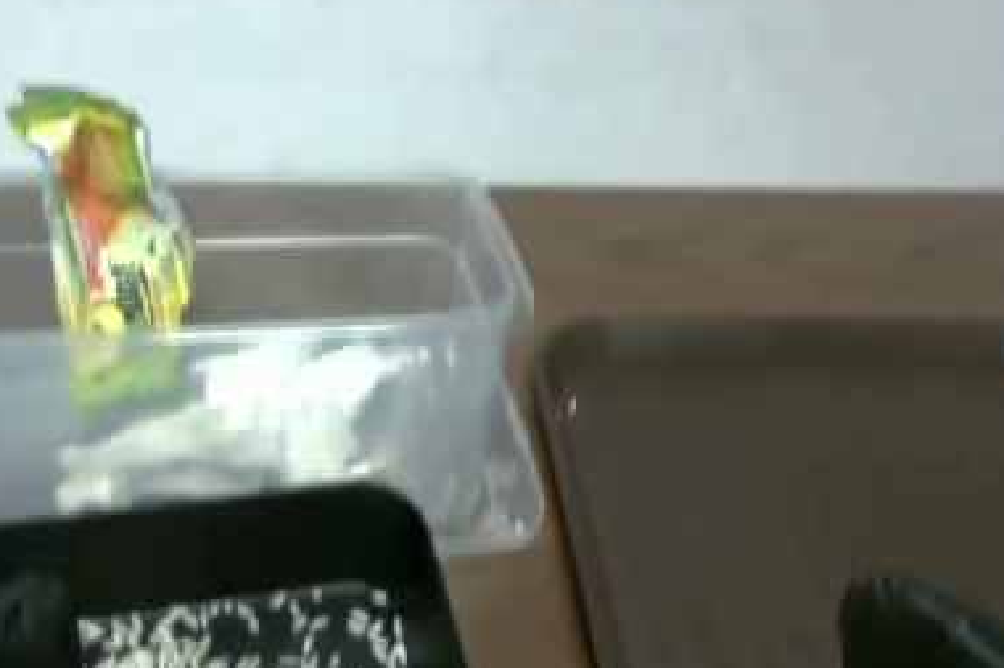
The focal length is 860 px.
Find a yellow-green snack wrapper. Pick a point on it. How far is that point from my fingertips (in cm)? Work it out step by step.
Where the fingertips would meet: pixel (447, 617), depth ≈ 9.5 cm
Yellow-green snack wrapper: pixel (117, 223), depth ≈ 35.8 cm
Forward = object depth − fingertip depth = 35.8 − 9.5 = 26.3 cm
Right of the fingertips ≈ -14.1 cm
Down from the fingertips ≈ -7.2 cm
Distance = √(forward² + right² + down²) = √(26.3² + (-14.1)² + (-7.2)²) = 30.7 cm
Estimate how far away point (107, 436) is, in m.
0.278
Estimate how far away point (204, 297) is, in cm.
39.0
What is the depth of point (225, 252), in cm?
38.2
